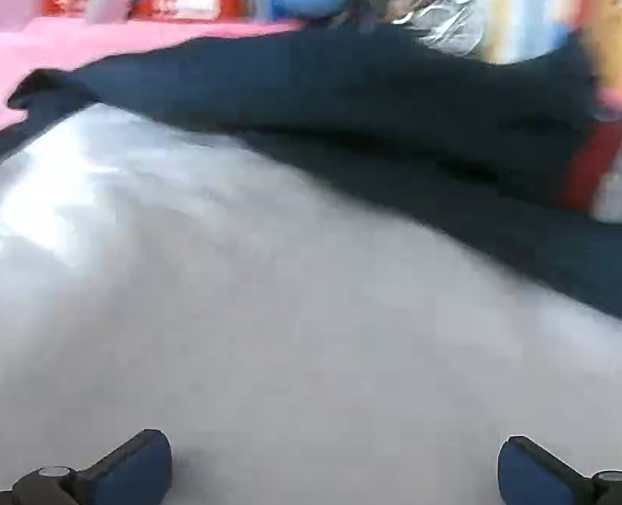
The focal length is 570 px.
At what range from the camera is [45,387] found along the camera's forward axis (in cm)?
19.3

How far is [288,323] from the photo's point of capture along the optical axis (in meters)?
0.211

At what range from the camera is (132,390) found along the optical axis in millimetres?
195

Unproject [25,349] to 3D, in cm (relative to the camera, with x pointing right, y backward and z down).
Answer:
(-11.3, -20.8, 3.6)

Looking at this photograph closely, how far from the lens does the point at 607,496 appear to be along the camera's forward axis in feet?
0.262

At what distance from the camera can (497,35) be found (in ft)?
1.626

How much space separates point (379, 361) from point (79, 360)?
0.365 ft

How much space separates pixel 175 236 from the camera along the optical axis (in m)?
0.266

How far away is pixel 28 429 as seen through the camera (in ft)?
0.578

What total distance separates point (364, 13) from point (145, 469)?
1.684 feet

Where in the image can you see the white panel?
[287,318]

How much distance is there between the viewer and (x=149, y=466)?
0.126 metres

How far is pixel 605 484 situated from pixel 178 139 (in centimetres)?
31.4

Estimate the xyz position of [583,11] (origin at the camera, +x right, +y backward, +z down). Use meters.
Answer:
(0.247, -0.465, -0.229)
